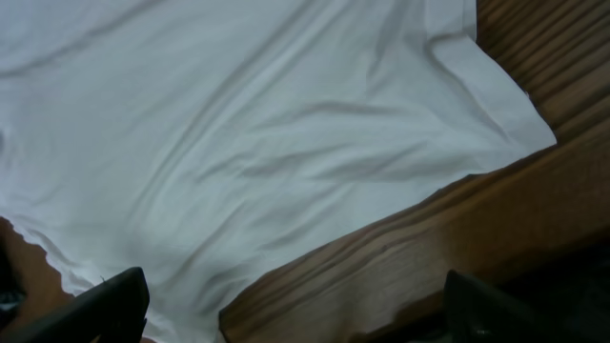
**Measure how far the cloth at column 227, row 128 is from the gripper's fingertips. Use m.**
approx. 0.247 m

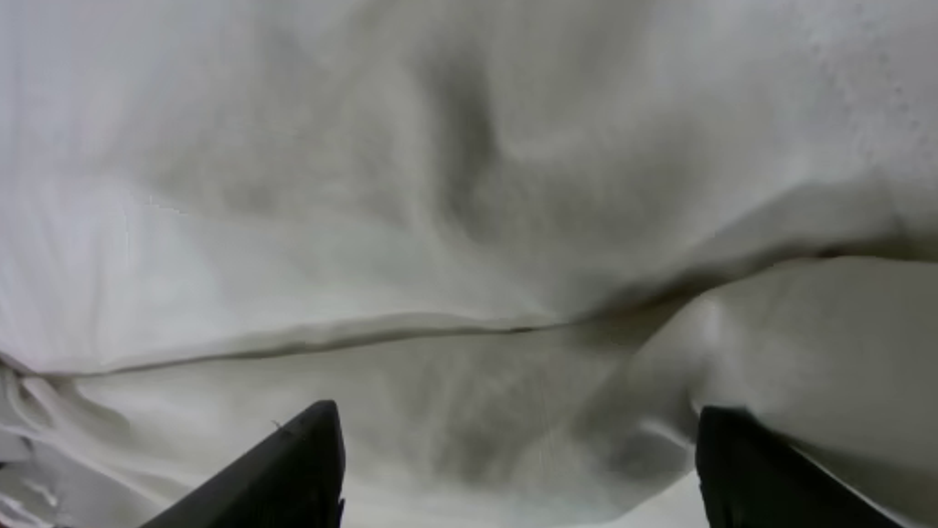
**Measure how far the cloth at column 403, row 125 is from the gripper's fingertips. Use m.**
approx. 0.063 m

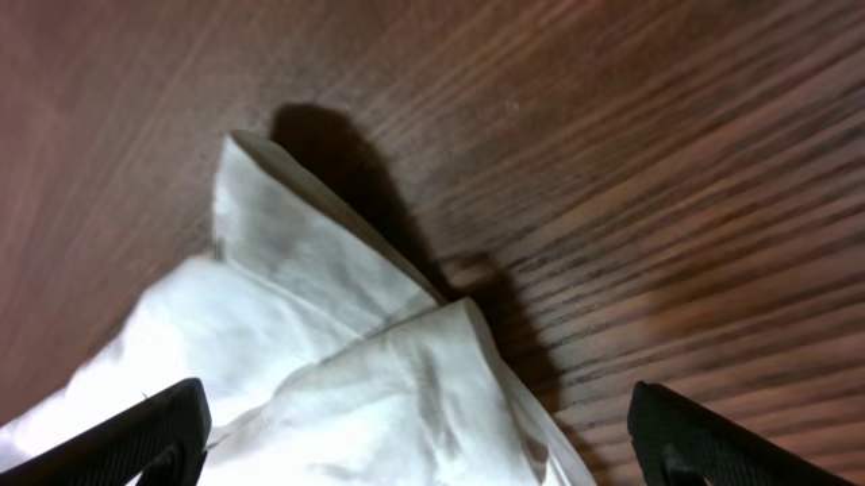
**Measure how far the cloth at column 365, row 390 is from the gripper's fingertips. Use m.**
approx. 0.035 m

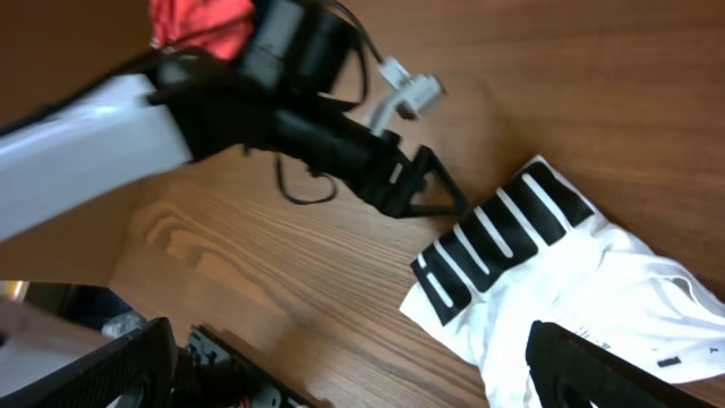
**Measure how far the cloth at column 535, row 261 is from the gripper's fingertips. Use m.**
approx. 0.311 m

